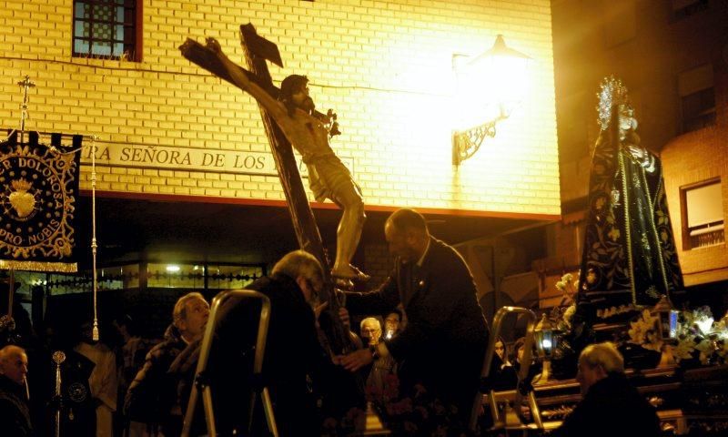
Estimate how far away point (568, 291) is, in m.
11.922
